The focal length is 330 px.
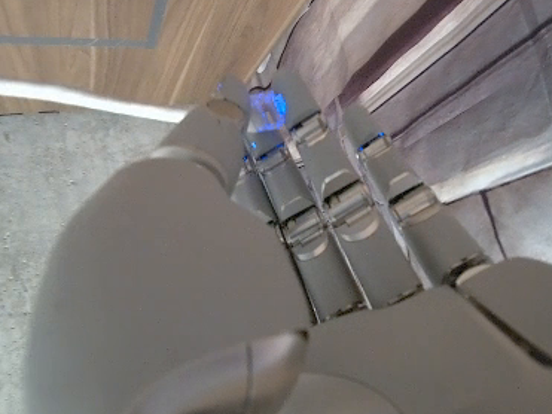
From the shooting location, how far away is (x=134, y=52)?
2.022 ft

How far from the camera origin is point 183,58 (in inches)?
26.70

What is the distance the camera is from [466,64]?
40.3 centimetres

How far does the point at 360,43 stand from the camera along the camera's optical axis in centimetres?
53.8

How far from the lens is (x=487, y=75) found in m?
0.380

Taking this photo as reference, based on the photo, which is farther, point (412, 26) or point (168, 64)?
point (168, 64)

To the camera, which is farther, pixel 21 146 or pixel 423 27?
pixel 21 146

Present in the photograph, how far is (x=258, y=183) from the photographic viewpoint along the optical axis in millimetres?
135

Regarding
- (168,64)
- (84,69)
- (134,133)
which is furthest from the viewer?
(134,133)

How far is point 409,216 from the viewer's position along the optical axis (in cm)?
11.0

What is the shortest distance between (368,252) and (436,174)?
0.400 metres

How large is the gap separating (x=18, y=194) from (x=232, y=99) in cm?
73.2

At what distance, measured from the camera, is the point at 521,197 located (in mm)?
352

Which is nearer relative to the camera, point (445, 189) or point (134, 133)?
point (445, 189)

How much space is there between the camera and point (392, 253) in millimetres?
108

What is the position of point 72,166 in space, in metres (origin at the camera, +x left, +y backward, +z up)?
(0.425, -0.722, 0.076)

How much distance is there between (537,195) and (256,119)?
0.350 meters

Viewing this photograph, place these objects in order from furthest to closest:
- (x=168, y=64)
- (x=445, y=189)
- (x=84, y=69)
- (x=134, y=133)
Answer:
1. (x=134, y=133)
2. (x=168, y=64)
3. (x=84, y=69)
4. (x=445, y=189)

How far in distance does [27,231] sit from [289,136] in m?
0.713

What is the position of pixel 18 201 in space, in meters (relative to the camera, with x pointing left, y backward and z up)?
(0.493, -0.663, 0.007)

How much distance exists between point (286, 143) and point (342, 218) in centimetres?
3.9

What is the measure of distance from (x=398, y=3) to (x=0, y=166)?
0.743 meters

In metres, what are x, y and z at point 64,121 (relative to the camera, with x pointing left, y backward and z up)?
(0.444, -0.733, 0.163)
